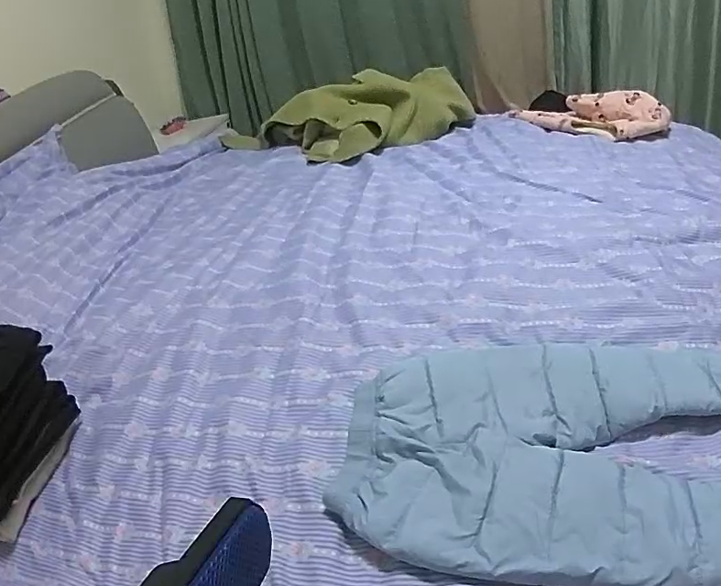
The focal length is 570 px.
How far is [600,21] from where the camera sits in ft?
6.351

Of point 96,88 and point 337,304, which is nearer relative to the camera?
point 337,304

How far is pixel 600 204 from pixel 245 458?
0.788 meters

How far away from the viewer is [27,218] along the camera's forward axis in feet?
3.813

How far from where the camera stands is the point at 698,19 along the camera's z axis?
5.927ft

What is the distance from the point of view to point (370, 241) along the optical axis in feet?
3.201

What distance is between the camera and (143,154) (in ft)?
6.138

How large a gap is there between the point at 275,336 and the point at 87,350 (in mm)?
360

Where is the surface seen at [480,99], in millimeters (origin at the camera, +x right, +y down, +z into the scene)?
(469, -818, 2235)

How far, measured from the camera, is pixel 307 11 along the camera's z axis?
222.6 centimetres

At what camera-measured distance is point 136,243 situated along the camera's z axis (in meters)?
1.205

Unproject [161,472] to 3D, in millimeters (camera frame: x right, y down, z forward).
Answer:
(-255, 210, 644)

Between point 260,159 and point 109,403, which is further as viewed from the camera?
point 260,159

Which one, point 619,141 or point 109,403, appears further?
point 619,141

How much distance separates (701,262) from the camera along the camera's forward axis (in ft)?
2.607

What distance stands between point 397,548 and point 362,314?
15.40 inches

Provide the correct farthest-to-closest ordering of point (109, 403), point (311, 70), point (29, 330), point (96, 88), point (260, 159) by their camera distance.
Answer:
point (311, 70), point (96, 88), point (260, 159), point (109, 403), point (29, 330)

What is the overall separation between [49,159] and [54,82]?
0.432 m

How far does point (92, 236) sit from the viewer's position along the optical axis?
3.835ft

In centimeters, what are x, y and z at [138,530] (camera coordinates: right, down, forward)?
(-27.2, 26.0, 57.9)

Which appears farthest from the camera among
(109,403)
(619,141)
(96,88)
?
(96,88)

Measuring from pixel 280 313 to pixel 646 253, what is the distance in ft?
1.922

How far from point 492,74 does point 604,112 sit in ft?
2.918
